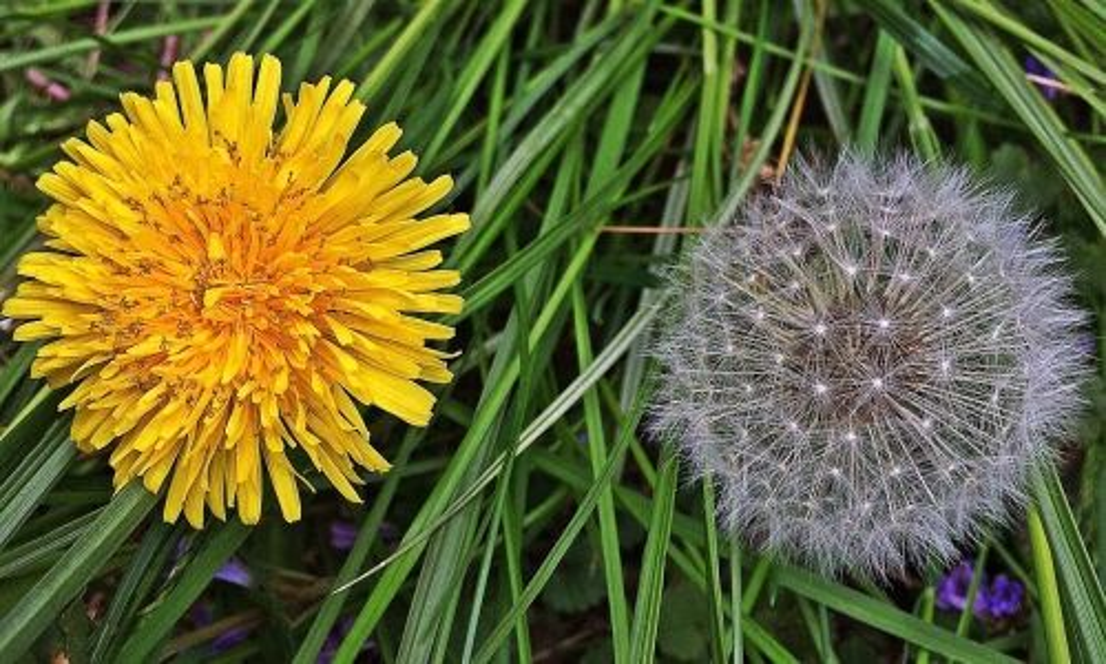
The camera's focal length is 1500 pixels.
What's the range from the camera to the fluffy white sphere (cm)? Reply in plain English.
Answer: The fluffy white sphere sits 15 centimetres from the camera.
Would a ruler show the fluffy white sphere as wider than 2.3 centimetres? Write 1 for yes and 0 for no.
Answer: 1
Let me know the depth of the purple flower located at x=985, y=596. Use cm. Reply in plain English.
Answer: The picture puts the purple flower located at x=985, y=596 at a depth of 18 centimetres.
